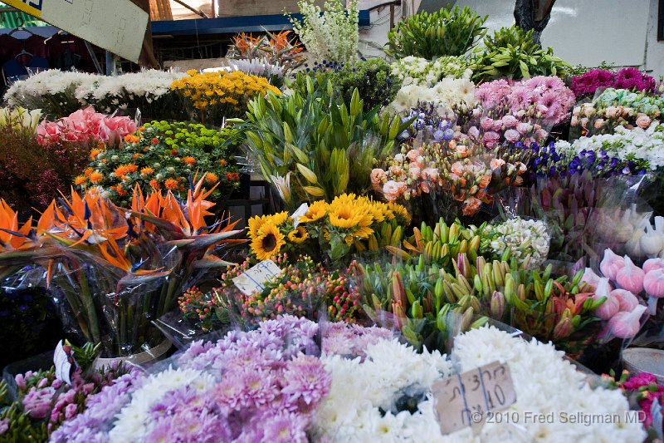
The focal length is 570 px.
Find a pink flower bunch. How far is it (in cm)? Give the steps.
Pixel: (85, 129)
Edge pixels: (36, 131), (135, 126)
Apparent size = sqrt((135 - 36)**2 + (131 - 126)**2) = 99 px
Real size ~ 37.4 cm
Distance from the camera = focal length * real size / apparent size = 570 * 37.4 / 99 = 215.3 cm
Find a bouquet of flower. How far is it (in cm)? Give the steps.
Pixel: (273, 296)
Edge pixels: (180, 307), (353, 287)
Apparent size = sqrt((353 - 180)**2 + (307 - 287)**2) = 174 px
Real size ~ 39.6 cm
Distance from the camera = focal length * real size / apparent size = 570 * 39.6 / 174 = 129.7 cm
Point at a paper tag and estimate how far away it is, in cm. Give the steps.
Pixel: (472, 396)
Edge pixels: (437, 413), (511, 377)
Apparent size = sqrt((511 - 437)**2 + (413 - 377)**2) = 82 px
Real size ~ 12.4 cm
Distance from the camera = focal length * real size / apparent size = 570 * 12.4 / 82 = 86.2 cm
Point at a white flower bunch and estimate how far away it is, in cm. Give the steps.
Pixel: (469, 354)
Edge pixels: (332, 391), (626, 399)
Apparent size = sqrt((626 - 332)**2 + (399 - 391)**2) = 294 px
Real size ~ 46.3 cm
Distance from the camera = focal length * real size / apparent size = 570 * 46.3 / 294 = 89.8 cm
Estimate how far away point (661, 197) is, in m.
1.791
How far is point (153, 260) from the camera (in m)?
1.285
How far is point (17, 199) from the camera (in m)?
1.872
